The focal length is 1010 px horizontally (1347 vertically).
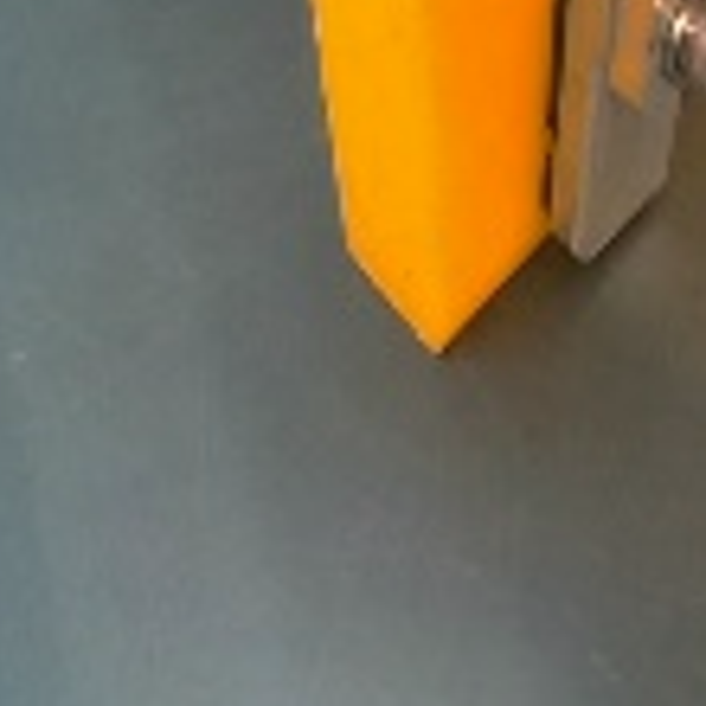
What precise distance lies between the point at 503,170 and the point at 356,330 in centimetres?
2.8

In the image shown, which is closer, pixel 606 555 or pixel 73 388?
pixel 606 555

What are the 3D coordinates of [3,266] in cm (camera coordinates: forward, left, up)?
(16.2, 5.4, 1.0)

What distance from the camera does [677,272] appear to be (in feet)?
0.46

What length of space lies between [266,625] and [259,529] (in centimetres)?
1.0

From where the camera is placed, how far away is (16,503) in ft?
0.46

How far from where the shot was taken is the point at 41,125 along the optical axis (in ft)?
0.58

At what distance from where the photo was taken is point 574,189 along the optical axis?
131 millimetres

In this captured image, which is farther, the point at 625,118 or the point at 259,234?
the point at 259,234

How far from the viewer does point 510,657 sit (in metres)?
0.12

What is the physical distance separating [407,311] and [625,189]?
0.108 feet

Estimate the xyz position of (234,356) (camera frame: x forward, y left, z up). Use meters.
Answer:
(0.146, 0.016, 0.000)

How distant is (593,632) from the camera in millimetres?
119

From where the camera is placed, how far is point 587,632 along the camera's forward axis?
0.12m

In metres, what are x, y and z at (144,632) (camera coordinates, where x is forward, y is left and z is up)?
(0.129, 0.026, -0.026)

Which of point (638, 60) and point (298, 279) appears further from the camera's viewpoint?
point (298, 279)

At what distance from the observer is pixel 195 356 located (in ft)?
0.48

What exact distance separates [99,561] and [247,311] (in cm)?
3.4

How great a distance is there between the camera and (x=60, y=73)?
18.1 cm

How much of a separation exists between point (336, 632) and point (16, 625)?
0.04m

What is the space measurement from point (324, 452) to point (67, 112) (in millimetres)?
72
